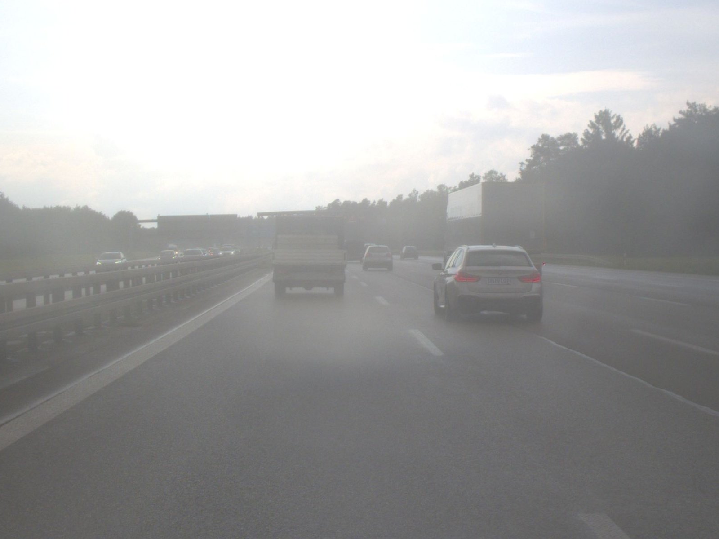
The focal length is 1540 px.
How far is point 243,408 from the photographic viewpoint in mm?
14332

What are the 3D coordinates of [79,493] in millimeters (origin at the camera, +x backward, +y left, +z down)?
(-9511, 1730, 1380)

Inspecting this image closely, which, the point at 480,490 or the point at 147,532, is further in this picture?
the point at 480,490

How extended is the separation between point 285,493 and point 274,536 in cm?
137

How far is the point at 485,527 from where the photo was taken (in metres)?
8.29

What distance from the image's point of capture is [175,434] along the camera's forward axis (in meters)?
12.2

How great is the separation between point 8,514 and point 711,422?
6.70 m

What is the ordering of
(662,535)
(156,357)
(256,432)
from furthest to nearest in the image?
(156,357)
(256,432)
(662,535)

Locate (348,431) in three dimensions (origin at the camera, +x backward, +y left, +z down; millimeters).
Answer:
(-12487, 94, 1307)

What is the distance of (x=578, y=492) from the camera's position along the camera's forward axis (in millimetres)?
9598

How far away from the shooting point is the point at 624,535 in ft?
26.5

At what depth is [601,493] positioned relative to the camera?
937cm

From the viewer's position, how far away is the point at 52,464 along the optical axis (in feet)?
34.5

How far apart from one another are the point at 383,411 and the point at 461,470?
404 cm

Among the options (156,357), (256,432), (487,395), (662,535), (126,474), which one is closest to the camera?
(662,535)

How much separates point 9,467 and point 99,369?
25.8 ft

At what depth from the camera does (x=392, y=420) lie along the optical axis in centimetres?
1331

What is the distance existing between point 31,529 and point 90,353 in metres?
13.0

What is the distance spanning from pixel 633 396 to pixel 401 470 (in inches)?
207

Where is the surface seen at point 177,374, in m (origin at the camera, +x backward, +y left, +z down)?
(-17.81, 2.10, 1.21)

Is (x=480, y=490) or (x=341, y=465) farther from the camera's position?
(x=341, y=465)

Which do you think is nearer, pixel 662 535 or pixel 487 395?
pixel 662 535

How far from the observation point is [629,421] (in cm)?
1345
